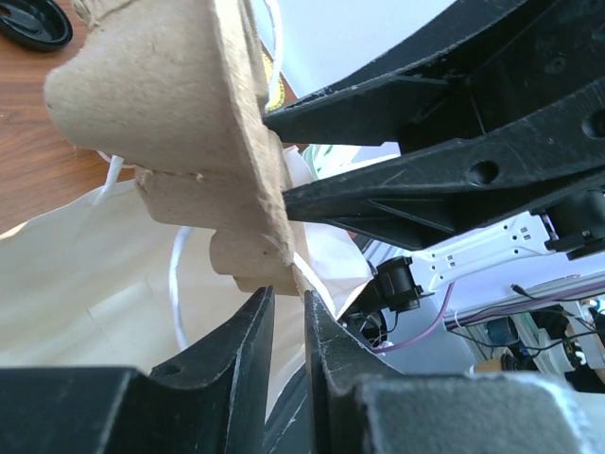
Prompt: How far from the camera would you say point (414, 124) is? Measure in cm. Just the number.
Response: 18.1

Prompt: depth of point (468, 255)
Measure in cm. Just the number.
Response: 51.8

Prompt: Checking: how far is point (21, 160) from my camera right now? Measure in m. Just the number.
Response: 0.377

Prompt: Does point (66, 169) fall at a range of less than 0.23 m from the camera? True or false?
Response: False

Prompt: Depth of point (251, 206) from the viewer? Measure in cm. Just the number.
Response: 10.5

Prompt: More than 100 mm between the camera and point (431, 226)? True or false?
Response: True

